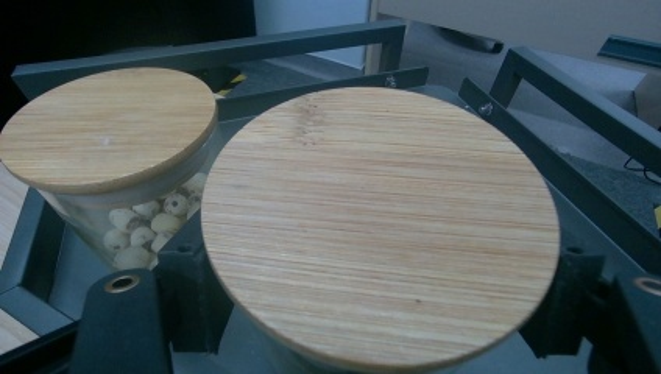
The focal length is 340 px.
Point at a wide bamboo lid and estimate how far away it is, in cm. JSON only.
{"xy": [381, 223], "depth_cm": 6.9}
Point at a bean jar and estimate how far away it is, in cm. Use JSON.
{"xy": [123, 167], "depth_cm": 9.6}
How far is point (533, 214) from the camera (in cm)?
7.0
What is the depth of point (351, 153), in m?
0.081
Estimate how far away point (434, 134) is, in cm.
8.5
